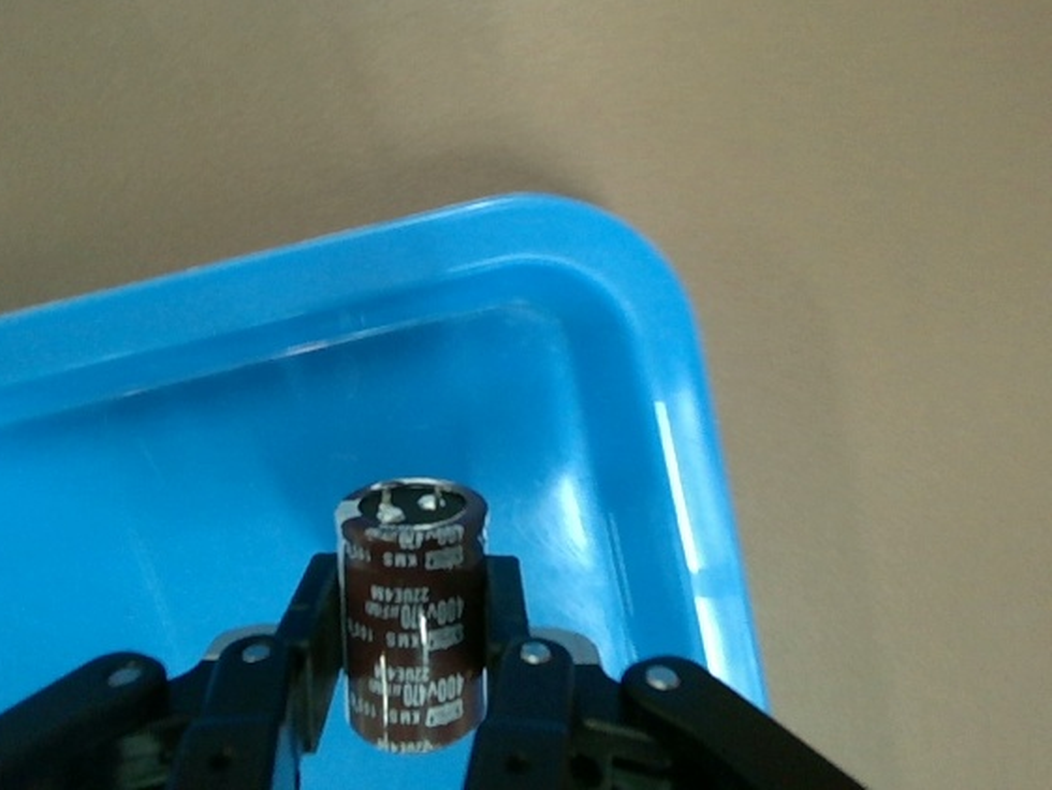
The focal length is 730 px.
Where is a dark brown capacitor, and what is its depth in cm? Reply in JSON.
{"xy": [409, 613], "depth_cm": 13.4}
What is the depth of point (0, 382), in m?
0.149
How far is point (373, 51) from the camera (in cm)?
17.2
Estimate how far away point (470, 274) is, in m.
0.147
